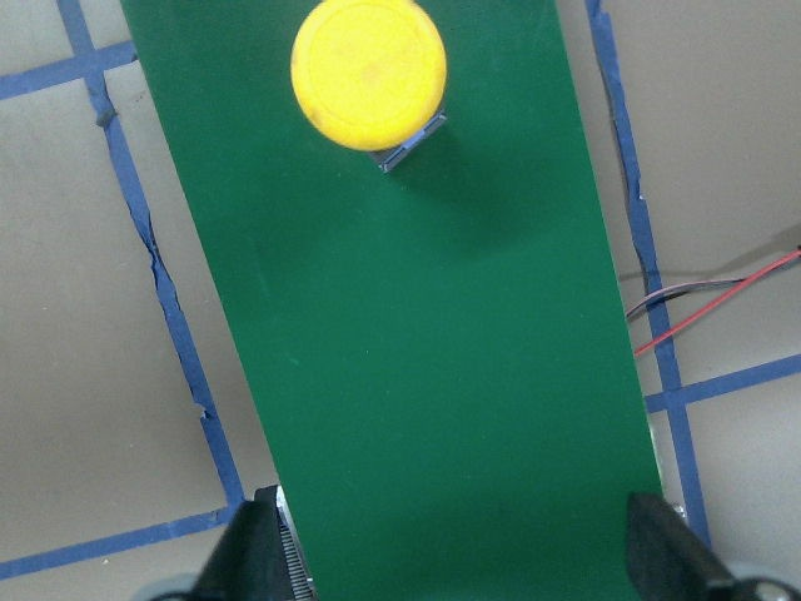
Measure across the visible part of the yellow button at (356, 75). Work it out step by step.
Actual size ≈ 3.9 cm
Edges: (292, 75), (444, 75)
Size in pixels = 444 - 292 = 152 px
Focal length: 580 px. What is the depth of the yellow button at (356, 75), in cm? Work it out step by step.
Distance = focal length × actual size / size in pixels = 580 × 3.9 / 152 = 14.9 cm
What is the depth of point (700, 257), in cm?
29.0
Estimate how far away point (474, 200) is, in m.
0.21
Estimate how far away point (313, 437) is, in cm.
22.7
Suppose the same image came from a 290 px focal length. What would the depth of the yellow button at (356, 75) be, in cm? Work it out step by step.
Distance = focal length × actual size / size in pixels = 290 × 3.9 / 152 = 7.4 cm
